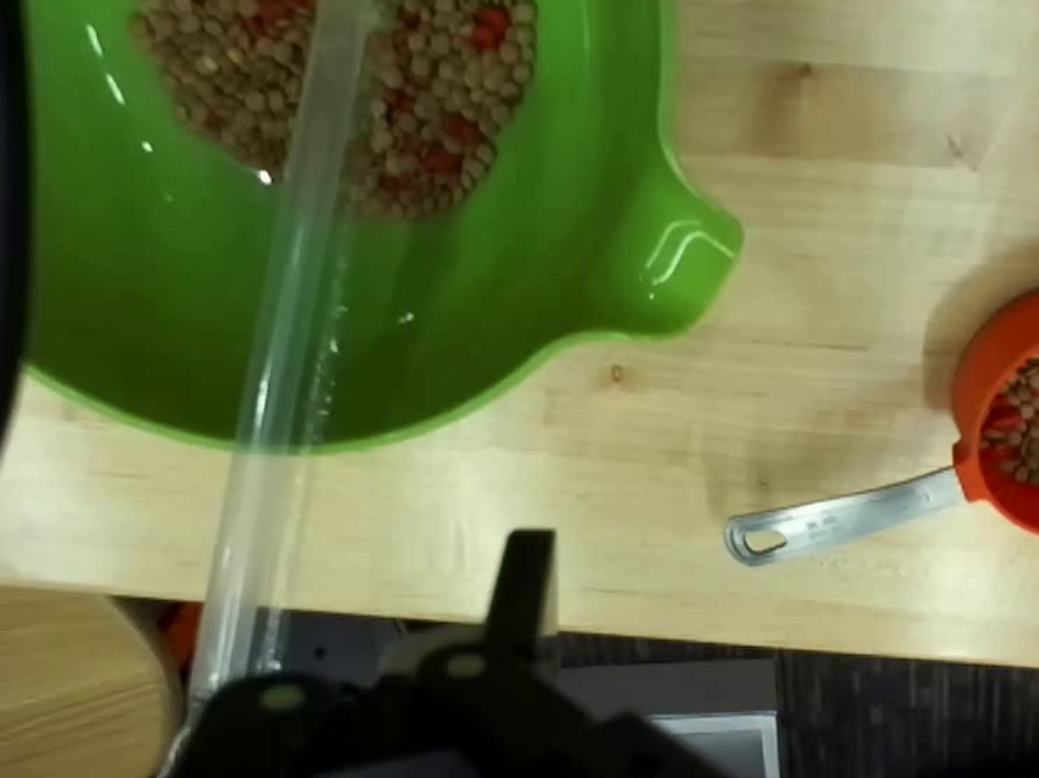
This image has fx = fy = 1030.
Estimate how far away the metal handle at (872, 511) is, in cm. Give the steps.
Actual size ≈ 7.5 cm
Endpoints: (727, 545), (962, 491)
Apparent size = sqrt((962 - 727)^2 + (545 - 491)^2) = 241 px
Distance from the camera = focal length * actual size / apparent size = 1030 * 7.5 / 241 = 32.1 cm
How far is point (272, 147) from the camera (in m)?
0.291
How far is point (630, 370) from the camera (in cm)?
33.2
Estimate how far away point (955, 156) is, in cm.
29.2
